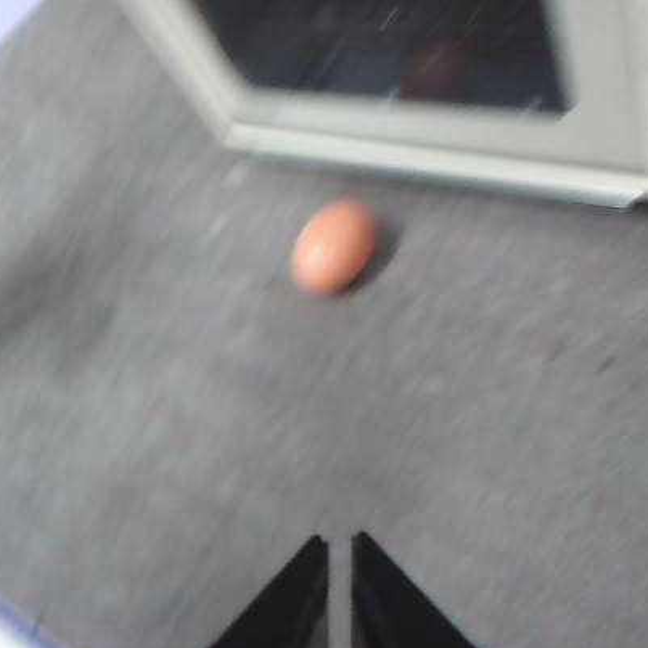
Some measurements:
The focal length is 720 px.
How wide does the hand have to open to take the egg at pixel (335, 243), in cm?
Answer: I'd say 4.4 centimetres.
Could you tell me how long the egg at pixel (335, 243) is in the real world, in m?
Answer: close to 0.062 metres
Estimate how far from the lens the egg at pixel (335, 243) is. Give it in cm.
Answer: 41.8 centimetres.
